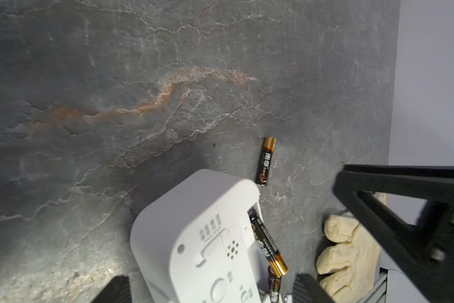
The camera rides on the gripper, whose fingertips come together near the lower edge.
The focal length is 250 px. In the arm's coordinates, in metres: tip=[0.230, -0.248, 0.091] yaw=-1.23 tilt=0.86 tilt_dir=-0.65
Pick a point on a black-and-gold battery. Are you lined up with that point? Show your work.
Black-and-gold battery: pixel (269, 142)
Going straight down, the gripper lands at: (163, 263)
Offset right in the image ≈ 0.141 m
Offset up in the image ≈ 0.049 m
Image right, in the arm's axes = (cos(yaw), sin(yaw)) = (cos(-1.23), sin(-1.23)) = (0.334, -0.942)
Image up, in the arm's axes = (-sin(yaw), cos(yaw)) = (0.942, 0.334)
Move = offset right × image right + offset up × image up = 0.141 × (0.334, -0.942) + 0.049 × (0.942, 0.334) = (0.093, -0.116) m
Target = tip + move = (0.230, -0.248) + (0.093, -0.116) = (0.323, -0.364) m
Length of the move = √(0.093² + (-0.116)²) = 0.149 m
Lined up (within 0.02 m)? 0.149 ≥ 0.02, so no
